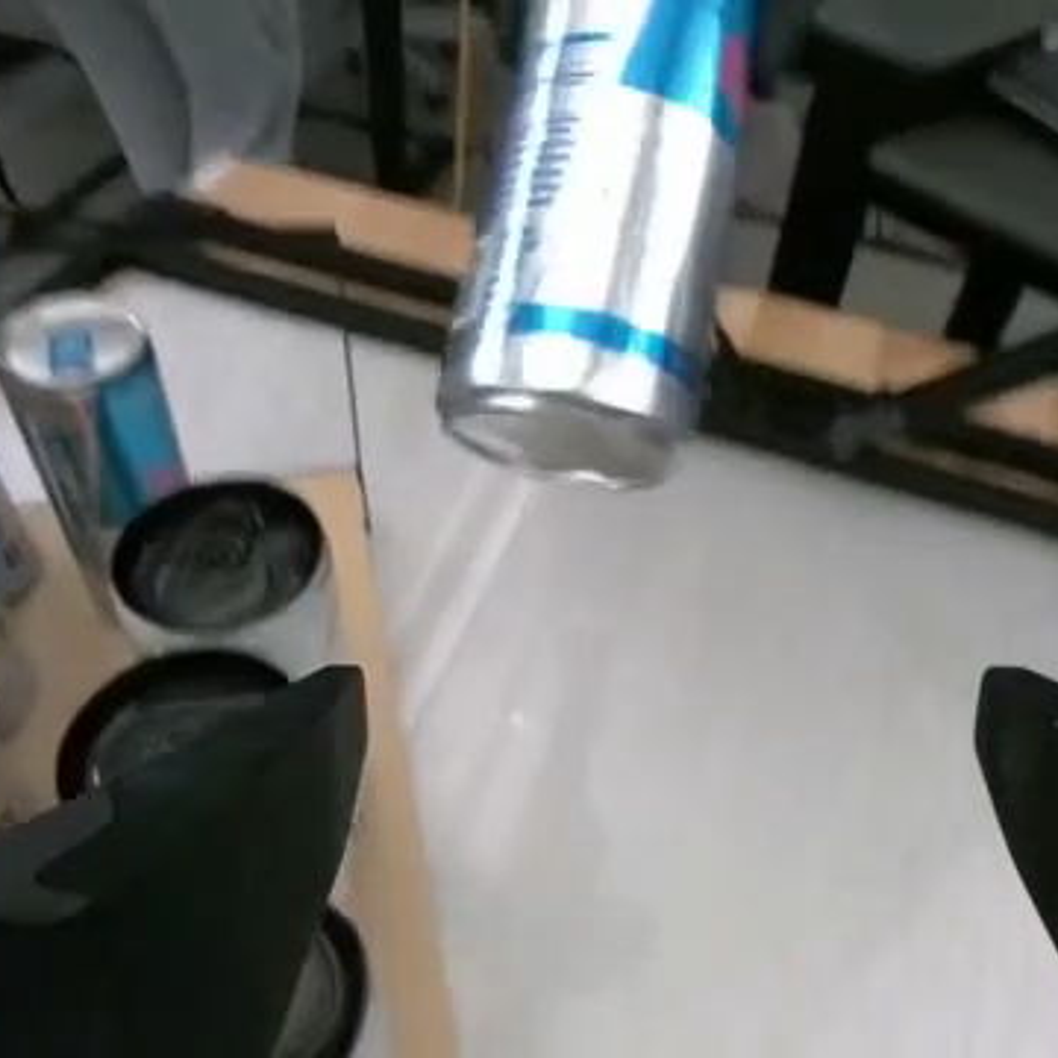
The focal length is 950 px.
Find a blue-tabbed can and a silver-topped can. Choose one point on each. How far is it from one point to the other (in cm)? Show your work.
Blue-tabbed can: pixel (72, 348), depth ≈ 32.8 cm
Silver-topped can: pixel (580, 351), depth ≈ 16.2 cm
Gap across the image ≈ 17.9 cm
Depth gap = 32.8 - 16.2 = 16.6 cm
Distance = sqrt(gap across the image^2 + depth gap^2) = sqrt(17.9^2 + 16.6^2) = 24.4 cm
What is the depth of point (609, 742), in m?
0.449
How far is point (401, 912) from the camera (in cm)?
34.2
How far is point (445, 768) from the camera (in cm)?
43.2
